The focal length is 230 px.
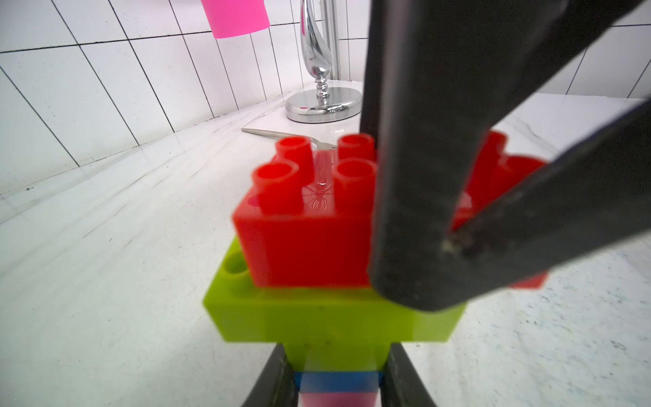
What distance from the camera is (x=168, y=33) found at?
1.209ft

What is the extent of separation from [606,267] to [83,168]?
532 millimetres

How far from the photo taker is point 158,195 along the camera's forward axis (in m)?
0.25

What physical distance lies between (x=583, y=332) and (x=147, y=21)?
572mm

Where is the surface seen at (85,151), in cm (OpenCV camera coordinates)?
(-36.5, -7.2, 33.1)

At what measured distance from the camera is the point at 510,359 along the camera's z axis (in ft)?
0.36

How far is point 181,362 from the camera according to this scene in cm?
11.8

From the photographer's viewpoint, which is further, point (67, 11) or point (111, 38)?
point (111, 38)

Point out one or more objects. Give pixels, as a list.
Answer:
- half-built spoon [316, 316]

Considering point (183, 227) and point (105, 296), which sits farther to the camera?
point (183, 227)

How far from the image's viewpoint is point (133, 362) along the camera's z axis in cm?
12.1

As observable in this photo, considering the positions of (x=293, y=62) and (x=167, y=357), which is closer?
(x=167, y=357)

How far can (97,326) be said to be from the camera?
13.9cm

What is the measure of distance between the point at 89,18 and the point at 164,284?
378 millimetres

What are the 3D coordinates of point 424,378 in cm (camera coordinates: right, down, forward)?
(4.0, 7.5, 10.6)

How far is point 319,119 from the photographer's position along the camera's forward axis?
14.41 inches

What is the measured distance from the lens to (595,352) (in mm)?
110

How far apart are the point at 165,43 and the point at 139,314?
41.3 centimetres
